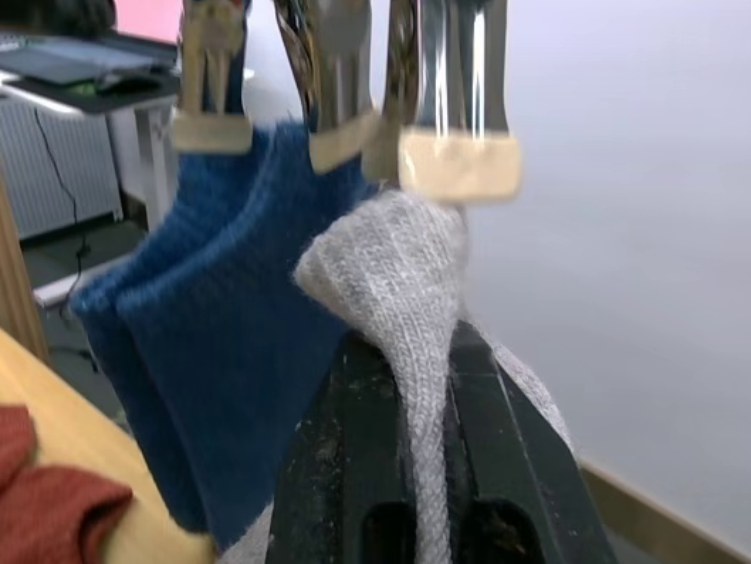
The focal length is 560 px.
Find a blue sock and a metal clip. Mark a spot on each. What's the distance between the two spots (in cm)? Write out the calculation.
Blue sock: at (215, 182), depth ≈ 14.8 cm
Metal clip: at (207, 124), depth ≈ 14.6 cm
Offset in the image plane ≈ 1.5 cm
Depth offset = 14.8 − 14.6 = 0.2 cm
Distance = √(offset in the image plane² + depth offset²) = √(1.5² + 0.2²) = 1.5 cm
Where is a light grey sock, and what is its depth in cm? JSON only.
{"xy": [385, 267], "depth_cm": 6.9}
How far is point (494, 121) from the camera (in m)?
0.084
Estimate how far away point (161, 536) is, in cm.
23.0
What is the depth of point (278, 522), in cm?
5.8
